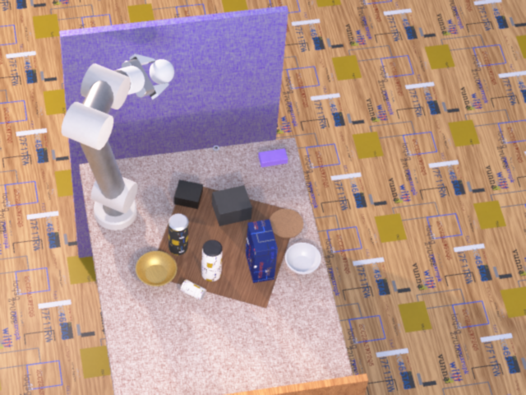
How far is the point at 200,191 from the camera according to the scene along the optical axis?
448.9 centimetres

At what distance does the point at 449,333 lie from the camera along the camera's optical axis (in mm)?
5332

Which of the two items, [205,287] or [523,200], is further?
[523,200]

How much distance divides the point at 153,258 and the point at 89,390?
36.25 inches

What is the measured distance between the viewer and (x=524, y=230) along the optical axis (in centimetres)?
557.6

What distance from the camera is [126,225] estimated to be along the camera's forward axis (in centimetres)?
444.5

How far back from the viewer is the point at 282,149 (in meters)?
4.60

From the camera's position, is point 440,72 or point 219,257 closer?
point 219,257

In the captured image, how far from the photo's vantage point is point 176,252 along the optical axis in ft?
14.42

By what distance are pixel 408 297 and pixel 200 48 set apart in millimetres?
1272

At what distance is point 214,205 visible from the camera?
447.9 cm

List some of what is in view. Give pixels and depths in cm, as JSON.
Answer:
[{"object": "block", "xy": [273, 157], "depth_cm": 458.6}, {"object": "bowl", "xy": [156, 268], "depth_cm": 438.0}]

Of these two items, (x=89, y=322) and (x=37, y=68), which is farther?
(x=37, y=68)

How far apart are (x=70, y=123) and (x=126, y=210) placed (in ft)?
1.70

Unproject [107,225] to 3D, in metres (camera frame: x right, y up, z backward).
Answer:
(-0.425, -0.075, -4.430)

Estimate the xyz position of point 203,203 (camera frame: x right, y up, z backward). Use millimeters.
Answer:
(-166, -17, -4511)

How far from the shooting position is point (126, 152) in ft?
16.33

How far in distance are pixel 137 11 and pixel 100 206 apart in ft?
5.71
